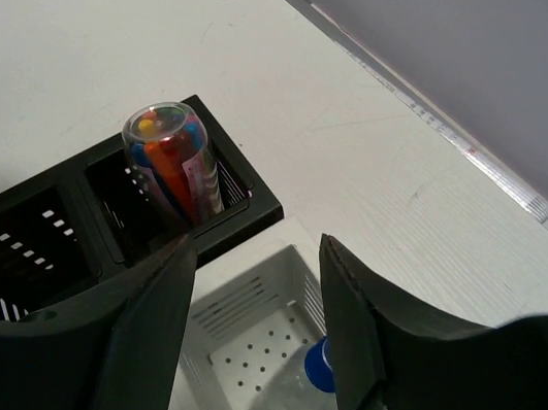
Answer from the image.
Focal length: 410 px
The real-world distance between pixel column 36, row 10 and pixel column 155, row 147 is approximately 50.5 cm.
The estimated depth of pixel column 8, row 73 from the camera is 49.6 cm.
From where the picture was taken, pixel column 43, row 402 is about 5.7 cm away.
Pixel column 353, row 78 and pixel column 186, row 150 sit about 28.0 cm from each other.
